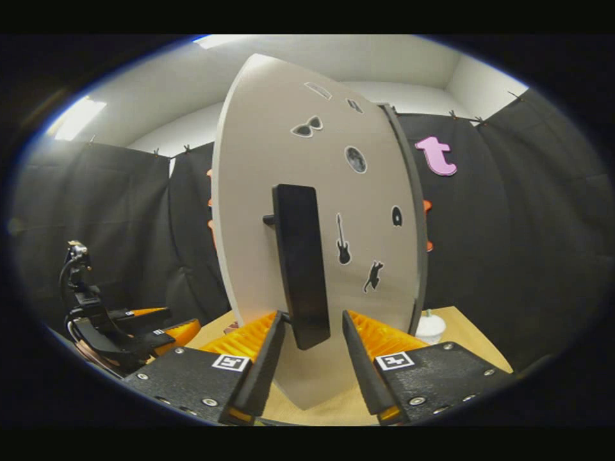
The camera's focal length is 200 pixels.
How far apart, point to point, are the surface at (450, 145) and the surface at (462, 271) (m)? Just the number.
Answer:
0.759
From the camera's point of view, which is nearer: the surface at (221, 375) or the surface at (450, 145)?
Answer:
surface at (221, 375)
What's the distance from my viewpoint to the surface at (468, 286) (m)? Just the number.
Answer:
0.689
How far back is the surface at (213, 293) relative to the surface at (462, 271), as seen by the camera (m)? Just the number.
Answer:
0.330
